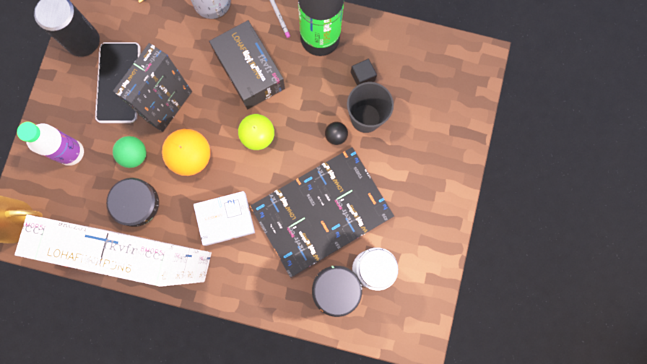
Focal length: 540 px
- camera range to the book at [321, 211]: 98 centimeters
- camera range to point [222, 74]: 103 centimeters
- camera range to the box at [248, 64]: 97 centimeters
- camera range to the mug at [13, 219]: 91 centimeters
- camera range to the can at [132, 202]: 95 centimeters
